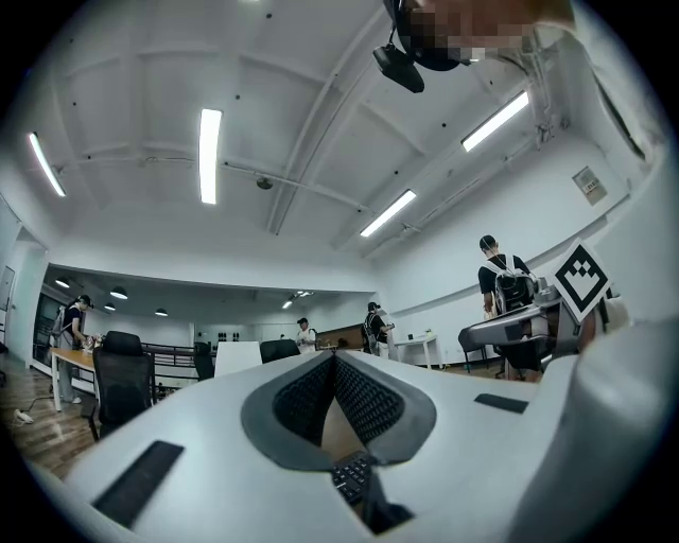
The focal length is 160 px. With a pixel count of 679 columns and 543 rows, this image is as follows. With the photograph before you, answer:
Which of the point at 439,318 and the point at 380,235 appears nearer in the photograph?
the point at 439,318

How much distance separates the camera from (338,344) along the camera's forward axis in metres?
6.36

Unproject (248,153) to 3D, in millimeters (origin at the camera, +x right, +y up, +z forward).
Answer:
(-1381, 1826, 1940)

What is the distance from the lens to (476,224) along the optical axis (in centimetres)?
259.3

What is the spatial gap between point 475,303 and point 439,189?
8.042 feet

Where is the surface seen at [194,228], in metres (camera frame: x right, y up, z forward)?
(-2.897, 0.870, 2.525)

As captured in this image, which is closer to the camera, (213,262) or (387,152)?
(387,152)

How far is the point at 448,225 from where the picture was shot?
10.138 feet

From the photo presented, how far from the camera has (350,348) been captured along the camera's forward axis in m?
5.78

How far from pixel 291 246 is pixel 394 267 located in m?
2.73

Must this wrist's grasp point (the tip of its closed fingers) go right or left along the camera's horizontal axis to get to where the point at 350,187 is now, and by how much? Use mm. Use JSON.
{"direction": "right", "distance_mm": 216}

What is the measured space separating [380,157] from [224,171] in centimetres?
260.9

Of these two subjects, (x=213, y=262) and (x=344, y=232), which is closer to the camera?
(x=213, y=262)

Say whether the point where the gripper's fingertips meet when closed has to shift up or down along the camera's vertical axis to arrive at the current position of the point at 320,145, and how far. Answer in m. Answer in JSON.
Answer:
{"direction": "up", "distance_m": 1.803}

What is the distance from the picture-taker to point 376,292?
4.52 metres

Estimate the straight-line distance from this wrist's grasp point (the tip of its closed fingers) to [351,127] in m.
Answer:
2.71

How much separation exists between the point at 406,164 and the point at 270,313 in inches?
219.82

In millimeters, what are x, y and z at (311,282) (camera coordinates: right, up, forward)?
(-615, -250, 3567)

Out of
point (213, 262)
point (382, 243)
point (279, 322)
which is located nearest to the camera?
point (213, 262)

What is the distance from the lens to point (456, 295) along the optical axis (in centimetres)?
296.0

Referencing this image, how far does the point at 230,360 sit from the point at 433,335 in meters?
3.87

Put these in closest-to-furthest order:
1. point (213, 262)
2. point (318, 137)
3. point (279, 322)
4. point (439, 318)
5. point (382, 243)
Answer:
1. point (318, 137)
2. point (213, 262)
3. point (439, 318)
4. point (382, 243)
5. point (279, 322)

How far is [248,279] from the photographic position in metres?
2.86

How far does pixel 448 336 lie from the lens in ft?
9.85

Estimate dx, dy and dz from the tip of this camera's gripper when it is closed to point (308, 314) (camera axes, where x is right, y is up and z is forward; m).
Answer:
(-1.144, -1.550, 5.691)

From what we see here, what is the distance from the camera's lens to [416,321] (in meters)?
3.66

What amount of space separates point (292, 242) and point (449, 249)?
140.62 inches
